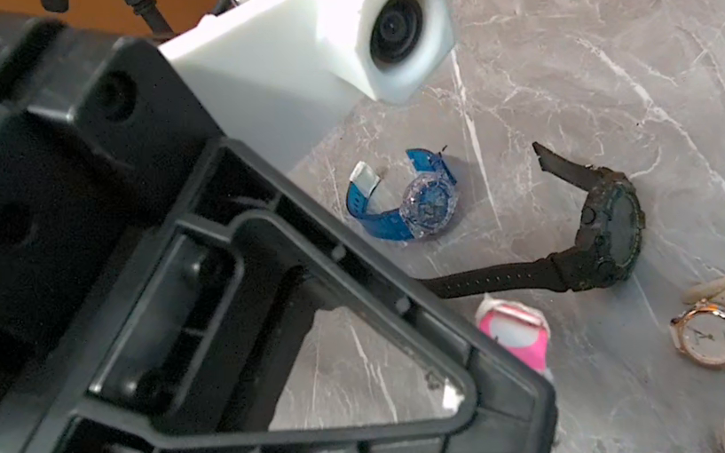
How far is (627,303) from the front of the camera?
306mm

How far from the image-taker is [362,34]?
151mm

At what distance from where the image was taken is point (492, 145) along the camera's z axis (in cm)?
44.8

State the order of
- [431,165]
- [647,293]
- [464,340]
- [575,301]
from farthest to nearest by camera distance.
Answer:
[431,165], [575,301], [647,293], [464,340]

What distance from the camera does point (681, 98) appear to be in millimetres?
384

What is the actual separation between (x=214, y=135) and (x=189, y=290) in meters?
0.028

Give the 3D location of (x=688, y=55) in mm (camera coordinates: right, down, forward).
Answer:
(243, -119, 409)

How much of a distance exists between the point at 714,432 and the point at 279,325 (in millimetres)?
219

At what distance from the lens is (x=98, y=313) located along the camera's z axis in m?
0.113

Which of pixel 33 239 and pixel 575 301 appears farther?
pixel 575 301

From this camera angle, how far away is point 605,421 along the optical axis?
27.2cm

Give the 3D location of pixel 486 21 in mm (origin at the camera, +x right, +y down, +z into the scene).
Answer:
(123, -183, 570)

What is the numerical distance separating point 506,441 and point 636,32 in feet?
1.469

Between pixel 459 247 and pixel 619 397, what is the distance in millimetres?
150

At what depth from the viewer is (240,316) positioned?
12.0 centimetres

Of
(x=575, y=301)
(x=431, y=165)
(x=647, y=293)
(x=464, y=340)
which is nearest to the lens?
(x=464, y=340)

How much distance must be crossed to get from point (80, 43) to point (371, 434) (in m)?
0.076

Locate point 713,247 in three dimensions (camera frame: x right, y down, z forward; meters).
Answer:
(0.196, 0.011, 0.301)

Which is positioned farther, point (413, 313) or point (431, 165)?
point (431, 165)

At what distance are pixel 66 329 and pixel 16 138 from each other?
0.099ft

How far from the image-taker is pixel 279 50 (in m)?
0.154

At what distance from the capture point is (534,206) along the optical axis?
1.264 feet

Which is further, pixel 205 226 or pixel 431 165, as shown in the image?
pixel 431 165
